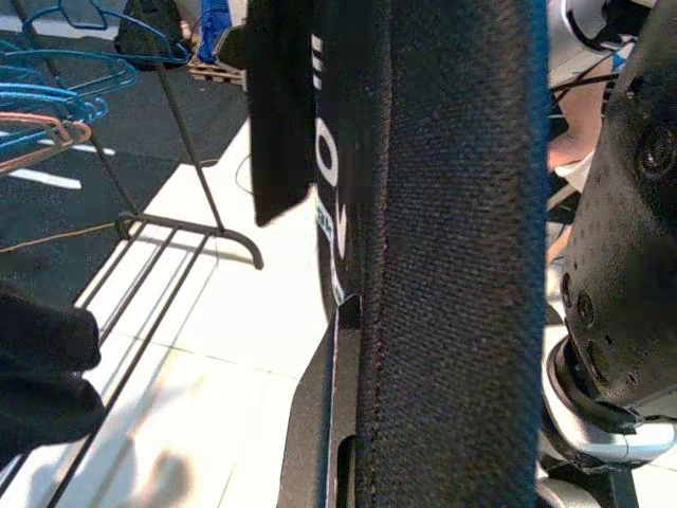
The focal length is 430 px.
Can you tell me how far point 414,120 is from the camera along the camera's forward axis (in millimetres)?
69

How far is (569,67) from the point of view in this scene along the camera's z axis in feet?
1.108

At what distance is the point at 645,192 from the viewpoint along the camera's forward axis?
0.132 metres

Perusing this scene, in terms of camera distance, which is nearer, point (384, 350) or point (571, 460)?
point (384, 350)

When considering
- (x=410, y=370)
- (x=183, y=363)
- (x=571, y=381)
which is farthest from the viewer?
(x=183, y=363)

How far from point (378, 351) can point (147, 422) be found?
41.90 inches

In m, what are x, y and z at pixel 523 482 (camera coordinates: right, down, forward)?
(0.033, 0.042, 0.078)

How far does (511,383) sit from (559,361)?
0.265 meters

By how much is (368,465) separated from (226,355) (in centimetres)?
106.5

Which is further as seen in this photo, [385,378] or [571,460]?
[571,460]

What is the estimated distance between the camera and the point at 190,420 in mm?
964

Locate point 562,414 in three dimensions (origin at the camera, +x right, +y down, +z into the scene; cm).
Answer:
(15.5, 11.4, 30.2)

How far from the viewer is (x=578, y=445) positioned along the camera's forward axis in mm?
298

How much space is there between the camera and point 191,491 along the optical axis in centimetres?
87.4

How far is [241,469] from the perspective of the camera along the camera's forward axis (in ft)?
2.951

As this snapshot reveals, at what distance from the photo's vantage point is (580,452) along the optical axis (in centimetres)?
30.1

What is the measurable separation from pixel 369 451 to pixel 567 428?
294mm

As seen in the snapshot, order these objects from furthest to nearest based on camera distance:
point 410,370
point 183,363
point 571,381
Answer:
point 183,363 → point 571,381 → point 410,370

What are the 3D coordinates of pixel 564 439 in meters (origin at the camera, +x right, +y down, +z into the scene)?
(0.157, 0.132, 0.303)

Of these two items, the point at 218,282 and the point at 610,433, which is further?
the point at 218,282

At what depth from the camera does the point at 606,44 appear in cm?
30.8

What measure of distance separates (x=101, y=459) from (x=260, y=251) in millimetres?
648
